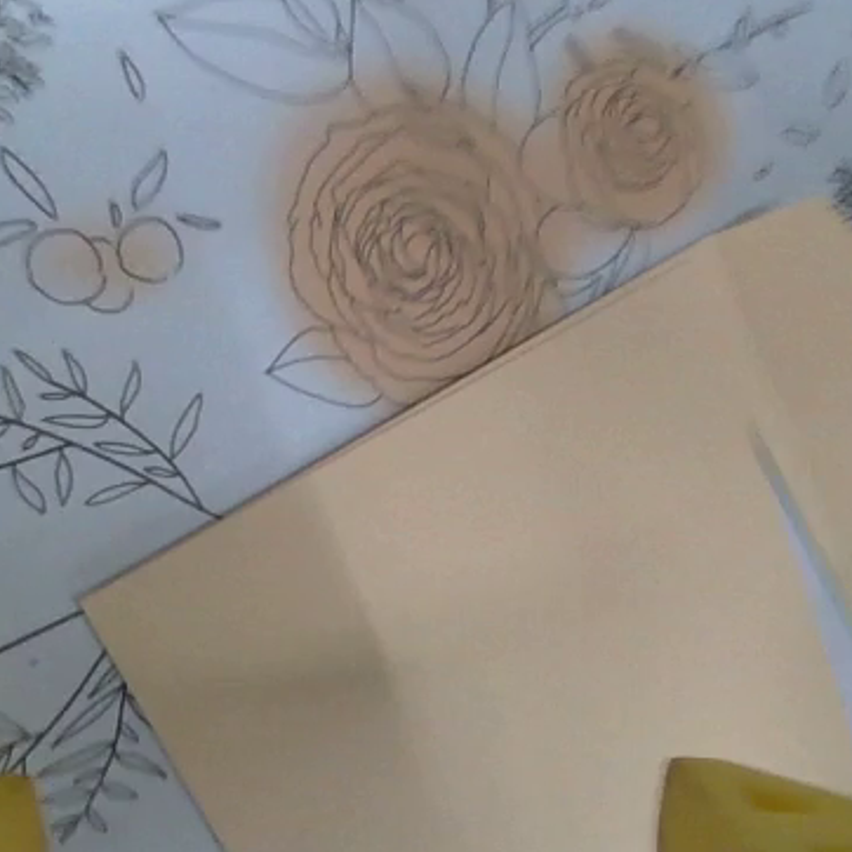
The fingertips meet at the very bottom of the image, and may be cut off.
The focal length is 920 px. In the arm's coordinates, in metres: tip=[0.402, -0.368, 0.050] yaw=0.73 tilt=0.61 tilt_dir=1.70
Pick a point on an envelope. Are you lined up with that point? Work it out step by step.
Envelope: pixel (424, 674)
Spot straight below the gripper: (264, 750)
Offset right in the picture ≈ 0.022 m
Offset up in the picture ≈ 0.008 m
Picture right, in the arm's axes = (cos(yaw), sin(yaw)) = (cos(0.73), sin(0.73)) = (0.745, 0.667)
Picture up, in the arm's axes = (-sin(yaw), cos(yaw)) = (-0.667, 0.745)
Move = offset right × picture right + offset up × picture up = 0.022 × (0.745, 0.667) + 0.008 × (-0.667, 0.745) = (0.011, 0.021) m
Goal = tip + move = (0.402, -0.368) + (0.011, 0.021) = (0.413, -0.347) m
Length of the move = √(0.011² + 0.021²) = 0.024 m
Lined up (within 0.02 m)? 0.024 ≥ 0.02, so no
